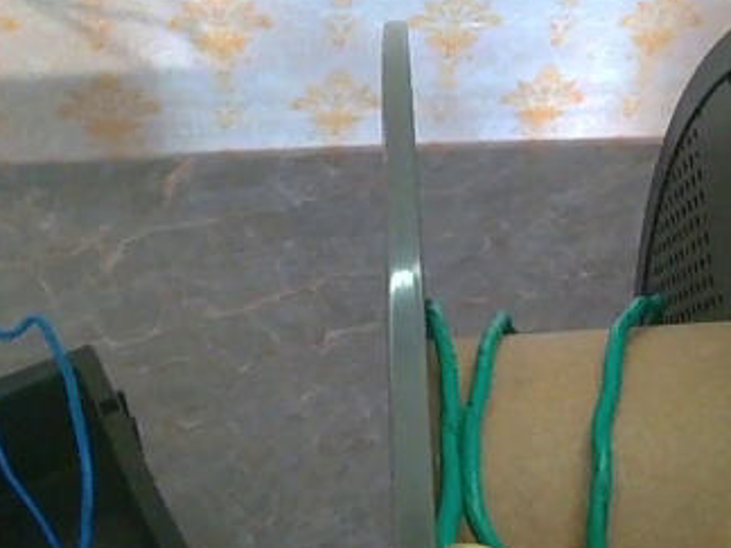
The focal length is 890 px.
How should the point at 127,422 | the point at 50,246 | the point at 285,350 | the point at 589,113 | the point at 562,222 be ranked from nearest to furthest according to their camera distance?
the point at 127,422 → the point at 285,350 → the point at 50,246 → the point at 562,222 → the point at 589,113

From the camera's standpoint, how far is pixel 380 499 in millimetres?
447

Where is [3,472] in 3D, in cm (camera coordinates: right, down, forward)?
(-16.5, 9.1, 41.8)

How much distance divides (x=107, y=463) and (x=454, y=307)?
0.222 metres

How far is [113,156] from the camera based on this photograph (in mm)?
590

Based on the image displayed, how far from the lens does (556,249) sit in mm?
568

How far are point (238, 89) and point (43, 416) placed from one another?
0.252 meters

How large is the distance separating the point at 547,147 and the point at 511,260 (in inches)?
4.61

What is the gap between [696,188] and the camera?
0.605ft

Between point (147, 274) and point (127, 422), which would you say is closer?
point (127, 422)

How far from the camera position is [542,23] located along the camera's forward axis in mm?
564

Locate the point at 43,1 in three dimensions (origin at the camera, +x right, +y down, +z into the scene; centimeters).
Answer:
(-17.7, -15.1, 50.3)

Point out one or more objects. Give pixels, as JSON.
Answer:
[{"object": "green cable", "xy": [601, 434]}]

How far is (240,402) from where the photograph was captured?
0.478m

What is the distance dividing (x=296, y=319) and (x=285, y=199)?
9.6 centimetres

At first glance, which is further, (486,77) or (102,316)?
(486,77)

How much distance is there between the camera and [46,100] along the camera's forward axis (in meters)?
0.552

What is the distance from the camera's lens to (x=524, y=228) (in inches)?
22.76
